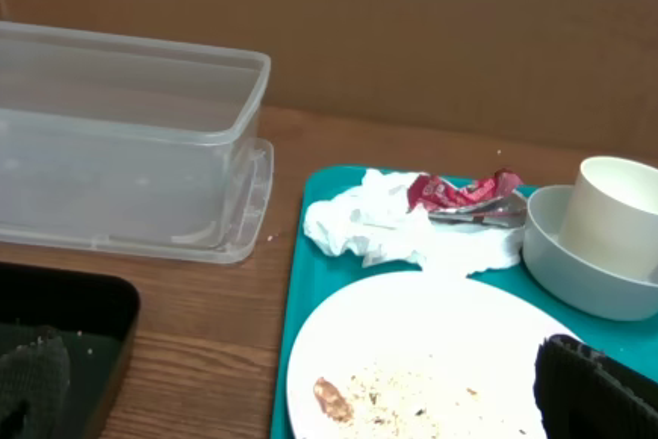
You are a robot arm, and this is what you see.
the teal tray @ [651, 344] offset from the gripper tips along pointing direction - 175 millimeters
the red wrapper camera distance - 400 millimeters
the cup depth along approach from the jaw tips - 190 millimeters
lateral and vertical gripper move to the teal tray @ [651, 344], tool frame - 233 millimeters right / 171 millimeters down
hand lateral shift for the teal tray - 233 millimeters right
